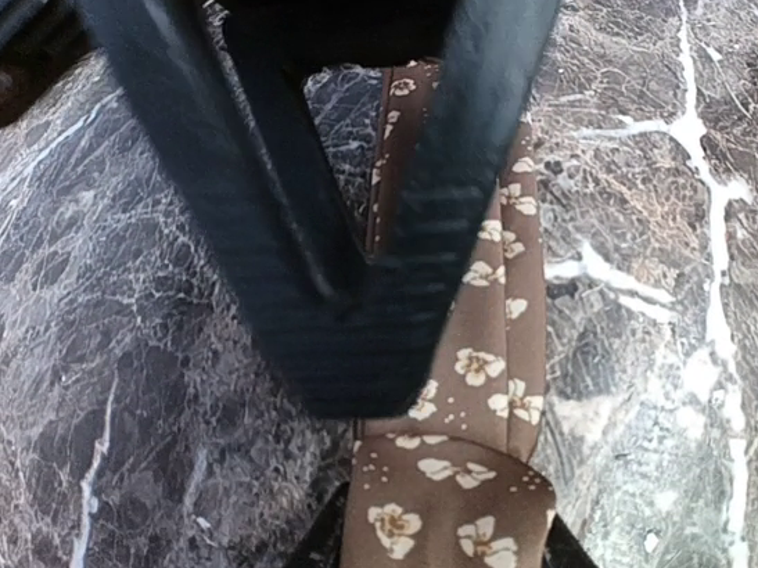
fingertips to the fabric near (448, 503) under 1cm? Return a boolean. false
